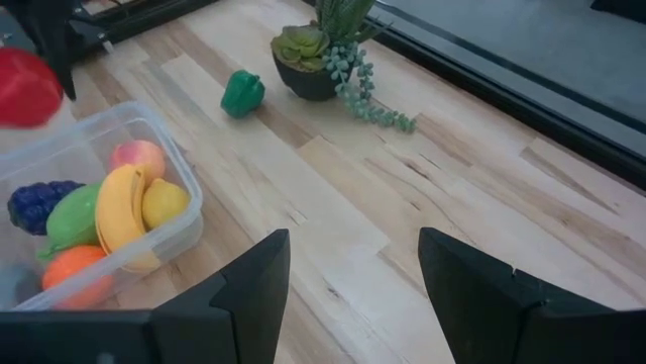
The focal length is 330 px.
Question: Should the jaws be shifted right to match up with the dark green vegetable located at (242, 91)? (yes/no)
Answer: No.

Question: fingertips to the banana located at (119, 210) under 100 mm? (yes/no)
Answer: No.

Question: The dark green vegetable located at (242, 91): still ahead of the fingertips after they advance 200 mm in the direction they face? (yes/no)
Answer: Yes.

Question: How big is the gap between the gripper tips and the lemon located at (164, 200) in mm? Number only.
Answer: 239

